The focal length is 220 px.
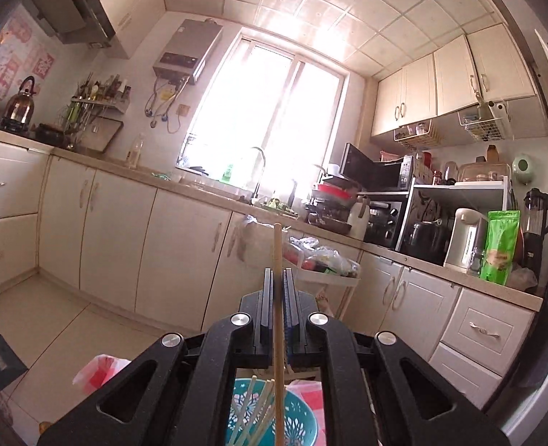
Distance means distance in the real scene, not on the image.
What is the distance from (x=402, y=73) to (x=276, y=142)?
1287 mm

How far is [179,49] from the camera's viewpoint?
1.14 meters

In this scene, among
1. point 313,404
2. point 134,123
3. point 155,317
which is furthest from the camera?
point 134,123

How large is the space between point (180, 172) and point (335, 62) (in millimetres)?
1703

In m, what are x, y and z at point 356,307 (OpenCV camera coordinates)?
(0.446, 0.458, 1.088)

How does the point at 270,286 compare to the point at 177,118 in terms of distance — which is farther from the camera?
the point at 177,118

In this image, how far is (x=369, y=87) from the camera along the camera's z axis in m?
1.66

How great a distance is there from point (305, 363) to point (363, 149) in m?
1.91

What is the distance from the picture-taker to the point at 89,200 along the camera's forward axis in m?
0.82

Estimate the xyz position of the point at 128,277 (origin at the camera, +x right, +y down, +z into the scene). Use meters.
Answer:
(-0.727, 0.276, 0.920)

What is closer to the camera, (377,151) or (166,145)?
(166,145)

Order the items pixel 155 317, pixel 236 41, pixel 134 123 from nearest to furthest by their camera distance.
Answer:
pixel 155 317, pixel 134 123, pixel 236 41

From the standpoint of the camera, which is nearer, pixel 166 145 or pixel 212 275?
pixel 212 275

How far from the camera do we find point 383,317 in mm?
889

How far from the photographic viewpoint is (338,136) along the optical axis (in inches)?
67.00

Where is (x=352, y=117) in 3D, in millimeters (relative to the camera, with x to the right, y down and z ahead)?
(690, -928, 1713)

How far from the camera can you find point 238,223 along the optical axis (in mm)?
1023

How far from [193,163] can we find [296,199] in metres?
0.81

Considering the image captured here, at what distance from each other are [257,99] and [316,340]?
73.53 inches

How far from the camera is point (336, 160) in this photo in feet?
5.57

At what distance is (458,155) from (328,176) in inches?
39.54

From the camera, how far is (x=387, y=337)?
67mm

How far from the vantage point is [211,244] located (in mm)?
1006
